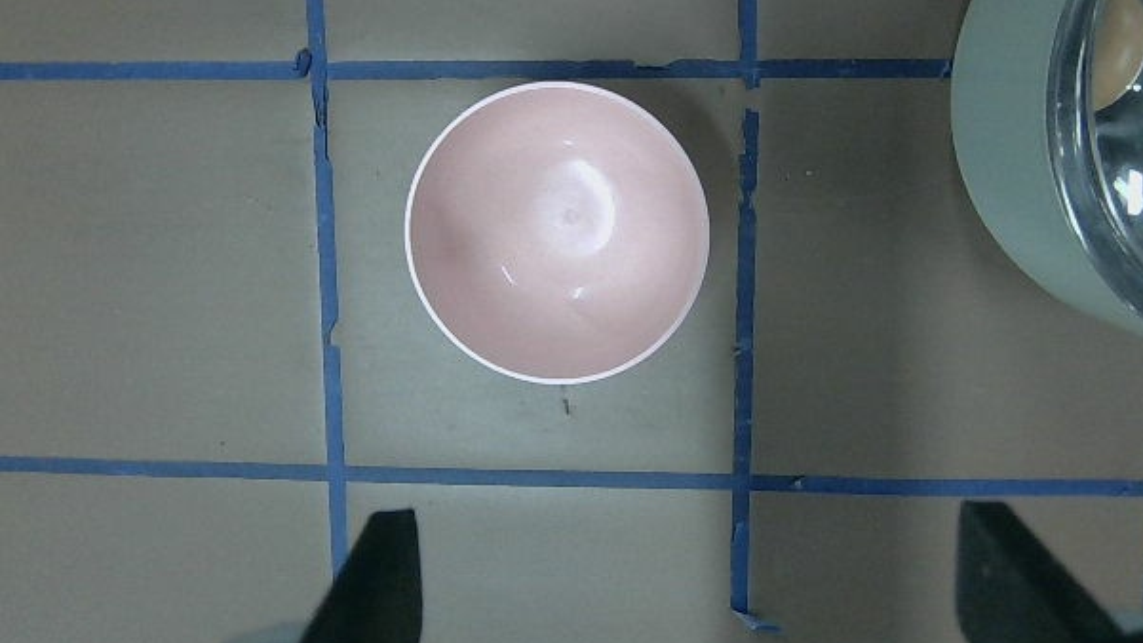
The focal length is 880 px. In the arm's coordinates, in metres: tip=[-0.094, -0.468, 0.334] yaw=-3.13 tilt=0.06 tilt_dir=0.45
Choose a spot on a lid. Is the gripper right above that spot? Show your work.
Lid: pixel (1134, 54)
Where the gripper would land: (671, 249)
Error right in the picture ~ 0.208 m
Error up in the picture ~ 0.097 m
Picture right, in the arm's axes = (cos(yaw), sin(yaw)) = (cos(-3.13), sin(-3.13)) = (-1.000, -0.012)
Picture up, in the arm's axes = (-sin(yaw), cos(yaw)) = (0.012, -1.000)
Move = error right * picture right + error up * picture up = 0.208 * (-1.000, -0.012) + 0.097 * (0.012, -1.000) = (-0.207, -0.099) m
Target = tip + move = (-0.094, -0.468) + (-0.207, -0.099) = (-0.301, -0.567) m
Length of the move = sqrt((-0.207)**2 + (-0.099)**2) = 0.229 m
Lined up (within 0.02 m)? 0.229 >= 0.02, so no
